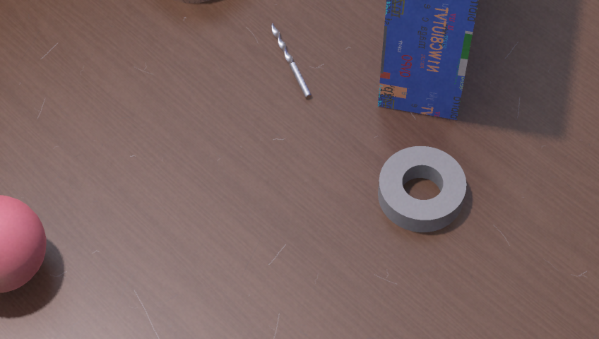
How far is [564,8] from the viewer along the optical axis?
1.048 meters

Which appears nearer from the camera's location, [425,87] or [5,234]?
[5,234]

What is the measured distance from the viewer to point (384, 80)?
96.1cm

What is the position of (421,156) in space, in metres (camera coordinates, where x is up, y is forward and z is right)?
(0.010, 0.944, 0.096)

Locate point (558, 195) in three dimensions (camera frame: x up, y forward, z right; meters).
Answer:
(-0.021, 0.946, 0.204)

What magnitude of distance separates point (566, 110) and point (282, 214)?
25.4 centimetres

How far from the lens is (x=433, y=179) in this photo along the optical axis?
950 mm

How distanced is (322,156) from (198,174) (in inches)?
3.98

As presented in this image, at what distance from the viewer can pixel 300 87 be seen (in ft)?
3.279

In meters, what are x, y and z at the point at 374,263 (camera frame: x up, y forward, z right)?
(-0.071, 0.915, 0.057)

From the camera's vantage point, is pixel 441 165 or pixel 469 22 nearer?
pixel 469 22

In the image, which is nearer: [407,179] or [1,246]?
[1,246]

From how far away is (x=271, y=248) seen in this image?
3.027 ft

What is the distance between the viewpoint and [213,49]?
1.026 m

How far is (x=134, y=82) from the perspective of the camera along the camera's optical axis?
100.8cm

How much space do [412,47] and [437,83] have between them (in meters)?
0.046

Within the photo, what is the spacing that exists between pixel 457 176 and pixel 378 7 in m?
0.195

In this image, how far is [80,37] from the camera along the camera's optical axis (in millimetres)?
1034

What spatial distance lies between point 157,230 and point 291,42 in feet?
0.697

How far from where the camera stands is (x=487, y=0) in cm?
105.4

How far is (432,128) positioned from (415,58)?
76mm
